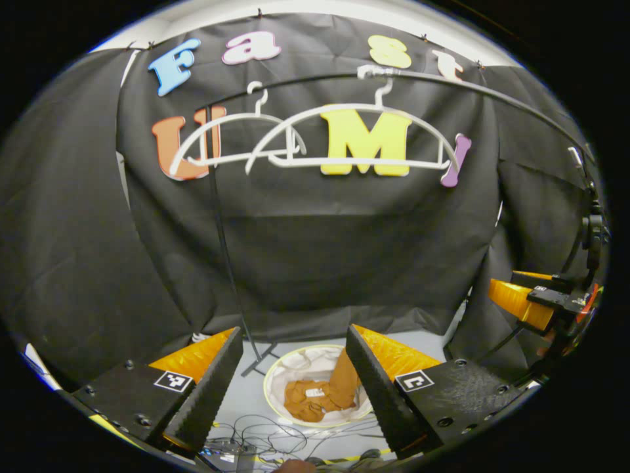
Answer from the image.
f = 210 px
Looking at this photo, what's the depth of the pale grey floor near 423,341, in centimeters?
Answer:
Relative to the camera, the pale grey floor near 423,341 sits at a depth of 106.5 cm.
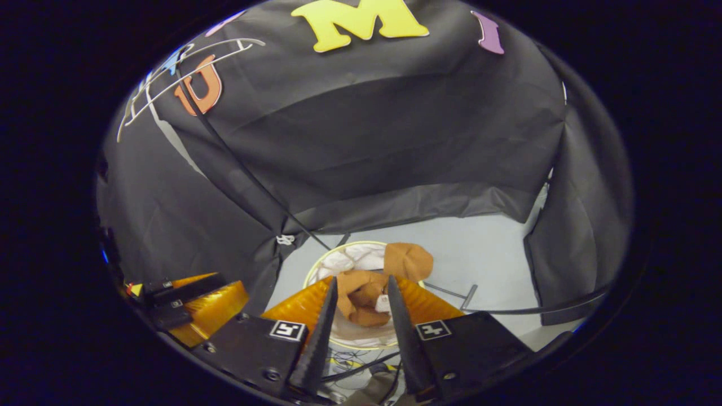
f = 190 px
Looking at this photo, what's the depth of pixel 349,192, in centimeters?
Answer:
Relative to the camera, pixel 349,192 sits at a depth of 91.7 cm.
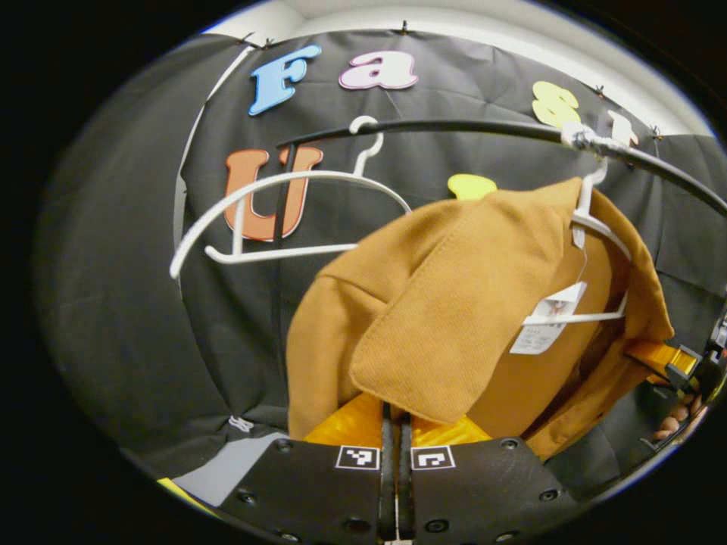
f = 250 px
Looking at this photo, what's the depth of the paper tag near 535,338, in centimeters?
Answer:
Relative to the camera, the paper tag near 535,338 sits at a depth of 14.3 cm.
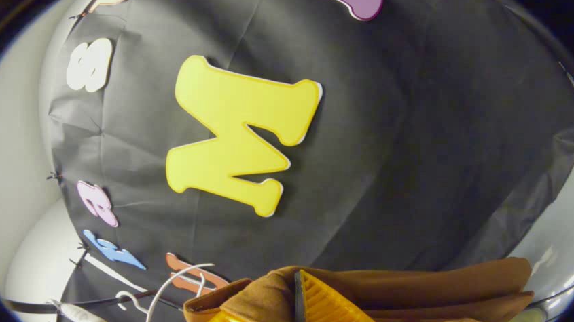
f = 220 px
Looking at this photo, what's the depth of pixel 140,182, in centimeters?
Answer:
Relative to the camera, pixel 140,182 sits at a depth of 51.8 cm.
